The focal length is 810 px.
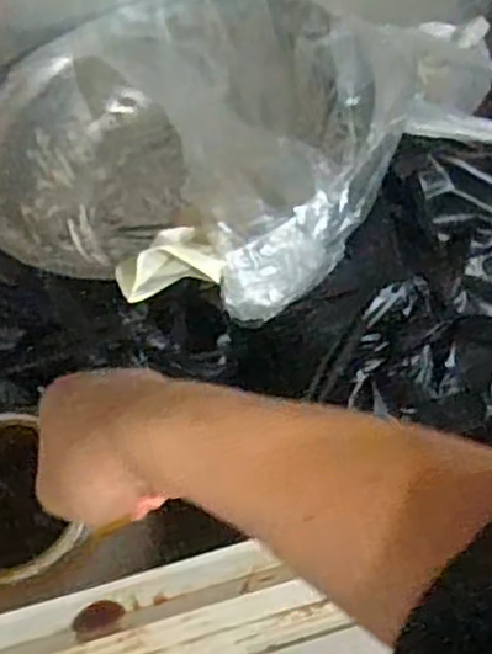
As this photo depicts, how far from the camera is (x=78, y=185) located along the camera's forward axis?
764mm

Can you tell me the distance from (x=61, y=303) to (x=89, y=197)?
202 millimetres

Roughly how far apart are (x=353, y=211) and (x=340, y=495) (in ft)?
1.253

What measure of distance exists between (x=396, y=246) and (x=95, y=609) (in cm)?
35.2

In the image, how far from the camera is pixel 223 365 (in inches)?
22.71

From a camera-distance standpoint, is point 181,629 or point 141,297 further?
point 141,297

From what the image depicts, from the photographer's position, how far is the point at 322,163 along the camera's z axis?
0.571m

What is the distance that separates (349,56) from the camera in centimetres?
62.0

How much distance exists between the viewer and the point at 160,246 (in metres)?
0.540

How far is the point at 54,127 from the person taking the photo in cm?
75.2

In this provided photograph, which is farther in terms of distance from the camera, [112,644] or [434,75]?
[434,75]

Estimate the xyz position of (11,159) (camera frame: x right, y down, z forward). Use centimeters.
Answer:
(-20.2, -14.4, 71.4)

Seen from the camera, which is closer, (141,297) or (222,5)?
(141,297)

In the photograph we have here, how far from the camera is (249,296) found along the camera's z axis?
55.3 centimetres

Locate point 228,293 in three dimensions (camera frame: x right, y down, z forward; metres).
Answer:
(-0.012, -0.022, 0.551)

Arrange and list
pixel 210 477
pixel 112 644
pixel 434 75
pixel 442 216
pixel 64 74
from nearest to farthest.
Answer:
pixel 210 477, pixel 112 644, pixel 442 216, pixel 64 74, pixel 434 75

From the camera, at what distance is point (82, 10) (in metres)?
0.732

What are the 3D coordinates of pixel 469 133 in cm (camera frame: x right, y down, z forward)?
(19.4, -16.7, 71.5)

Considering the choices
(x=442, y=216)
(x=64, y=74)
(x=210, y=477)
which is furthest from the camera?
(x=64, y=74)

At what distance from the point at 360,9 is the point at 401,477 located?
0.774 m

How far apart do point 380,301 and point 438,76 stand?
36.9cm

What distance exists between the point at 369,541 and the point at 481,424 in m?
0.404

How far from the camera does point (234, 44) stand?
27.12 inches
